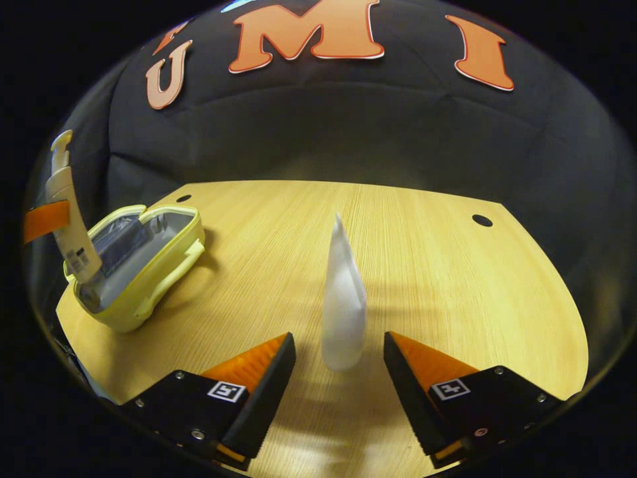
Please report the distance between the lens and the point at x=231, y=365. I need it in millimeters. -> About 94mm
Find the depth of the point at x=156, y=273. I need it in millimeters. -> About 236mm
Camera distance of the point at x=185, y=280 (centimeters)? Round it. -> About 30cm
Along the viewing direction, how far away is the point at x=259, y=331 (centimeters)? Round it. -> About 23cm
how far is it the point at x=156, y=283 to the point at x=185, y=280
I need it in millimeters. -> About 65mm
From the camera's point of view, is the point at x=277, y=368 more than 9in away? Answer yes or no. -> No
